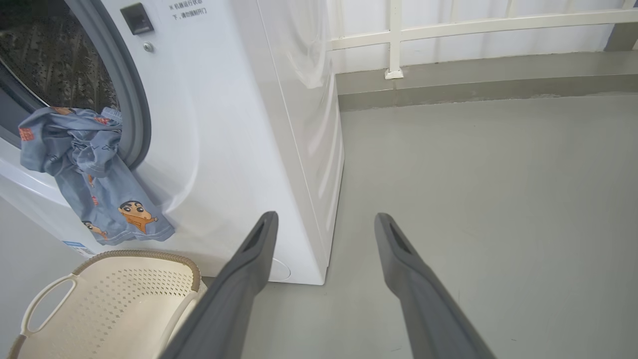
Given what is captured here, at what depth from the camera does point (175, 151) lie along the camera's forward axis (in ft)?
0.918

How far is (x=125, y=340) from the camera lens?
1.477 ft

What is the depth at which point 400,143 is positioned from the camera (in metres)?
0.695

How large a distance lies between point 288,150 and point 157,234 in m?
0.244

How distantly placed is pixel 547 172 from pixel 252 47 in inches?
25.92

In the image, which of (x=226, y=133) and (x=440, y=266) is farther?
(x=440, y=266)

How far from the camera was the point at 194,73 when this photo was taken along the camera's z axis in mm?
193

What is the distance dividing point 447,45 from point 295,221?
90.6cm

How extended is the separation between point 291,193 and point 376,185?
0.376 m

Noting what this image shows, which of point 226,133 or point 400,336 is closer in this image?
point 226,133

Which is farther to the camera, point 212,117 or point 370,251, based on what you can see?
point 370,251

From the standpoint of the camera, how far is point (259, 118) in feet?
0.673

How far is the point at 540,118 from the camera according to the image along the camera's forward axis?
2.149ft

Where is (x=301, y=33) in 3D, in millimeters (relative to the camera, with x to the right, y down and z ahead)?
(-23, -180, 293)

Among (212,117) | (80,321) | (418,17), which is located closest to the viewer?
(212,117)

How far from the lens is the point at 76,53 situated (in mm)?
470

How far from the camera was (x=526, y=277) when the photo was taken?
1.268ft

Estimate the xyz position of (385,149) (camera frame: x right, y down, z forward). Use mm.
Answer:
(186, -89, 690)

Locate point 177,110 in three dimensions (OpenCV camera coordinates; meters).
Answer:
(-0.142, -0.070, 0.239)

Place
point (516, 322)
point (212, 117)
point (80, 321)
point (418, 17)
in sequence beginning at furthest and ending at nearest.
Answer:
1. point (418, 17)
2. point (80, 321)
3. point (516, 322)
4. point (212, 117)

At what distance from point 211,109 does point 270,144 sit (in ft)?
0.198

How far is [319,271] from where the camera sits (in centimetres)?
38.3

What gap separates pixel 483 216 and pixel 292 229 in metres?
0.401
